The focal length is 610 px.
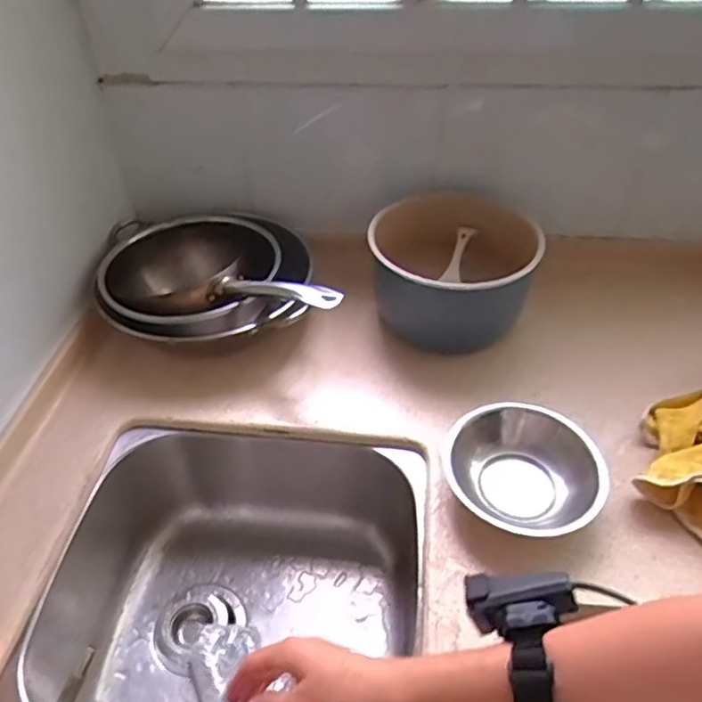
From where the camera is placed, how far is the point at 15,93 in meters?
0.877

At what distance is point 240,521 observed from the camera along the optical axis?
2.681ft

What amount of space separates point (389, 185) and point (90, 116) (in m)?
0.566

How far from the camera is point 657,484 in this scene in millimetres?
627

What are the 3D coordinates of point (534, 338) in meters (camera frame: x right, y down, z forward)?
(0.360, -0.024, 1.201)

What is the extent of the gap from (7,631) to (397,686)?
0.404 m

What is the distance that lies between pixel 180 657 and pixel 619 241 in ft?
2.871

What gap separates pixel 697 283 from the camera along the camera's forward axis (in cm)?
104.1

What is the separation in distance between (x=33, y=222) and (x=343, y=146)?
54.1cm

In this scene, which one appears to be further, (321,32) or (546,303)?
(546,303)

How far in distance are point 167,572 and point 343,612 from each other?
233 millimetres

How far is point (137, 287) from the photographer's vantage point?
0.880m

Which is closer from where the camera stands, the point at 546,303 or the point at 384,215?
the point at 384,215

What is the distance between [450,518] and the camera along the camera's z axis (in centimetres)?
64.5

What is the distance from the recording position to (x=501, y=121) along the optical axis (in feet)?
3.245

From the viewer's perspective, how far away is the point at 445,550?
24.57 inches

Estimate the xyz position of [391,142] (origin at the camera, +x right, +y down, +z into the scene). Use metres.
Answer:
(0.072, -0.372, 1.087)

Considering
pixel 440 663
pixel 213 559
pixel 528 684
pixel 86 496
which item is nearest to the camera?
pixel 528 684

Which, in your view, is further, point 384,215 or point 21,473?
point 384,215

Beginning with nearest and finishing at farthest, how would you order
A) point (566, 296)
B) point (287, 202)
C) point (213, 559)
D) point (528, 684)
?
1. point (528, 684)
2. point (213, 559)
3. point (566, 296)
4. point (287, 202)

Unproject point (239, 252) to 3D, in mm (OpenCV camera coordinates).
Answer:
(-166, -146, 907)

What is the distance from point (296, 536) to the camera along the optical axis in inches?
32.30

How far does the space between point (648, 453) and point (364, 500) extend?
34.1 centimetres
